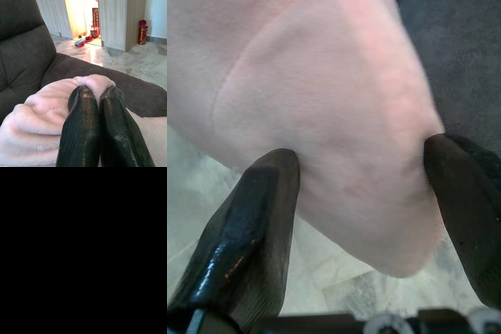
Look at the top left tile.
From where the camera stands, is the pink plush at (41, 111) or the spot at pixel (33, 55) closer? the pink plush at (41, 111)
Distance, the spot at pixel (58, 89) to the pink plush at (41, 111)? approximately 26 millimeters
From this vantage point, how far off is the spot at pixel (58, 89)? approximately 117 millimeters
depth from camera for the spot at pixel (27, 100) approximately 111 millimeters
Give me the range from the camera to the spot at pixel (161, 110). approximately 454 millimeters
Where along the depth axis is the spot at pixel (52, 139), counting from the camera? approximately 85 millimeters
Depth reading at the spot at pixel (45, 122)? approximately 90 millimeters
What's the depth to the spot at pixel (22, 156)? approximately 86 millimeters
